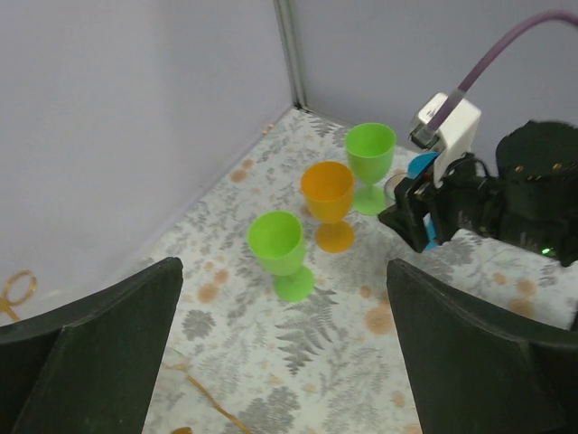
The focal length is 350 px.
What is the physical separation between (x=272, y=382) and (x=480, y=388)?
52.7 cm

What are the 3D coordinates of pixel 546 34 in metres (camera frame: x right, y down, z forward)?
(0.378, -0.277, 0.515)

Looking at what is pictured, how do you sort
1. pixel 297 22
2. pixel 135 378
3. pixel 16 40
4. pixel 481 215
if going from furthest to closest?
pixel 297 22, pixel 16 40, pixel 481 215, pixel 135 378

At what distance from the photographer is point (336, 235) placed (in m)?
0.683

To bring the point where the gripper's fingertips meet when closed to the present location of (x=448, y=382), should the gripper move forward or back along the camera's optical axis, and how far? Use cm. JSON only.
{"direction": "back", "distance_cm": 5.6}

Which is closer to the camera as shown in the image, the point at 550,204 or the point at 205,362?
the point at 550,204

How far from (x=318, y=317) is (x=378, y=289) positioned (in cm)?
11.5

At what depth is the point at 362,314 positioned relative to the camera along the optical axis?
589 mm

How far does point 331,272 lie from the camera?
64.2 centimetres

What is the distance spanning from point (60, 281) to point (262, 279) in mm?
367

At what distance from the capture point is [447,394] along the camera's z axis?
9.4 centimetres

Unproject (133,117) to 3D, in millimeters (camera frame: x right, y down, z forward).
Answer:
(-277, -183, 610)

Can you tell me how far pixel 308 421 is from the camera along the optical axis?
0.513 meters

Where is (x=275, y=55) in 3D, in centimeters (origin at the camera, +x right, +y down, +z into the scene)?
(-3.7, -39.3, 82.8)

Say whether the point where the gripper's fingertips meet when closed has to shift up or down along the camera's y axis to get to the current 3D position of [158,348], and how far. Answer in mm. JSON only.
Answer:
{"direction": "down", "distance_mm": 27}

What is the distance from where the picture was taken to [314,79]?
2.861 ft

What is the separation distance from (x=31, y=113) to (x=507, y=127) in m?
0.790

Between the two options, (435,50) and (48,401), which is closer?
(48,401)

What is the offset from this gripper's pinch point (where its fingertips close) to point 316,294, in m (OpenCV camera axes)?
(0.048, 0.110, 0.475)

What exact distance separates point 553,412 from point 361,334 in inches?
21.11

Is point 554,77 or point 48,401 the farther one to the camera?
point 554,77

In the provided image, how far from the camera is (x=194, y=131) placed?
73.2 cm

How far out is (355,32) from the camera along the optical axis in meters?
0.707

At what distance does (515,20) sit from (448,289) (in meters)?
0.603

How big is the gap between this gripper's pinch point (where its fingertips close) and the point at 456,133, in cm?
24.2

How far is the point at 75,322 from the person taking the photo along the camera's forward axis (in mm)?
80

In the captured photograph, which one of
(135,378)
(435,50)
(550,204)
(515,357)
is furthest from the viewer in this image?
(435,50)
